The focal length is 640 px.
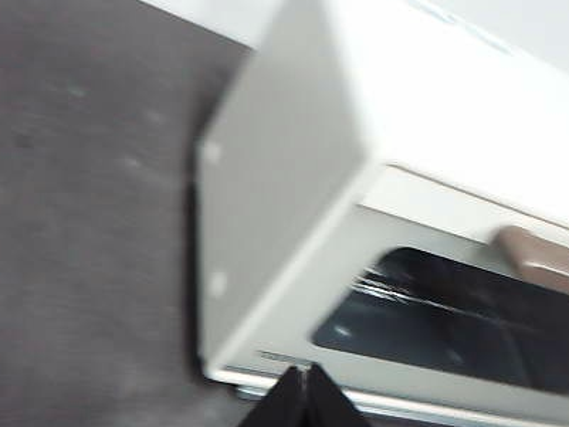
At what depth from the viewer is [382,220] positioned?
0.288 m

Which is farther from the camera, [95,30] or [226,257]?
[95,30]

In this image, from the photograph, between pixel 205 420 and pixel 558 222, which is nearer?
pixel 558 222

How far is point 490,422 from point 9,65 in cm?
45.1

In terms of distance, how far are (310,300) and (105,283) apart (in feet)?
0.501

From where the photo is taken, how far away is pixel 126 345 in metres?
0.386

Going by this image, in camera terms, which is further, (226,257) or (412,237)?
(226,257)

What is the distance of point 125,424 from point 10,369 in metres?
0.067

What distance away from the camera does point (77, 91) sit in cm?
53.6

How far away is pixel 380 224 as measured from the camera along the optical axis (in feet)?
0.953

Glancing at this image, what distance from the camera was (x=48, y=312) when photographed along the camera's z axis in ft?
1.238

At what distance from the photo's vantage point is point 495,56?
1.409 ft

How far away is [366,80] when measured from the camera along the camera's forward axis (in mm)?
298

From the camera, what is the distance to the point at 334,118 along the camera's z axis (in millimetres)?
299

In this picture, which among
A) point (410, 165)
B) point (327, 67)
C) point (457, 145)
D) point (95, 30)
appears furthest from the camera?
point (95, 30)

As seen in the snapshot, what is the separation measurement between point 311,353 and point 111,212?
185 mm

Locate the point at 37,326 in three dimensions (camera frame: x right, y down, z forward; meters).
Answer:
(-0.139, 0.064, 0.368)

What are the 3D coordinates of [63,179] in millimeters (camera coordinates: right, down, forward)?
(-155, -24, 458)

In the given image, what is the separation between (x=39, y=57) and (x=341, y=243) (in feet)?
1.193

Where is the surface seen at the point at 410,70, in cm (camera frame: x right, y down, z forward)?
(6.5, -7.4, 33.4)

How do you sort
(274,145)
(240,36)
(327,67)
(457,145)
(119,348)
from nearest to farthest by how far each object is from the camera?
1. (457,145)
2. (327,67)
3. (274,145)
4. (119,348)
5. (240,36)

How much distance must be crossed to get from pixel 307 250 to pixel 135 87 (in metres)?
0.342

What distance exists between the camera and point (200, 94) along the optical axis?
24.51 inches
